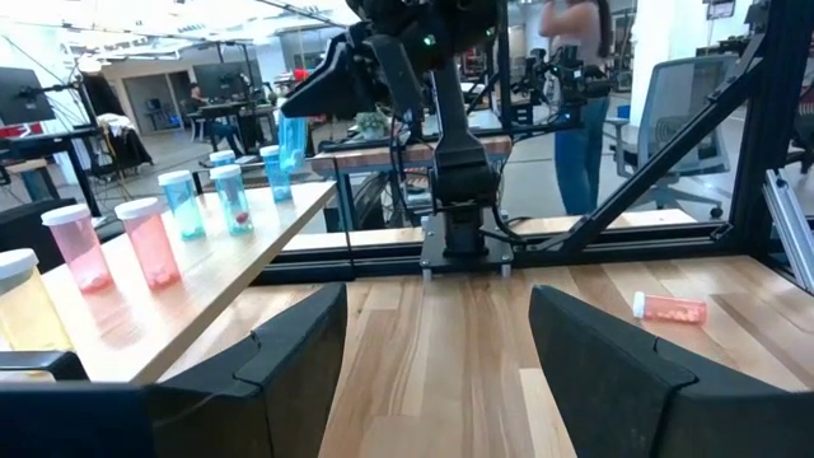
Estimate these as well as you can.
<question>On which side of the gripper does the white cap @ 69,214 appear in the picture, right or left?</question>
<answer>left</answer>
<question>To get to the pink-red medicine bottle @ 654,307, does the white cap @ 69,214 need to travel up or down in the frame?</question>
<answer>down</answer>
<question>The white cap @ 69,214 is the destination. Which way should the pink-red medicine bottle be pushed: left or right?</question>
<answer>left</answer>
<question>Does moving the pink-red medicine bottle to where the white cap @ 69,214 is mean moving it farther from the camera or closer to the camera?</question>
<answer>closer</answer>
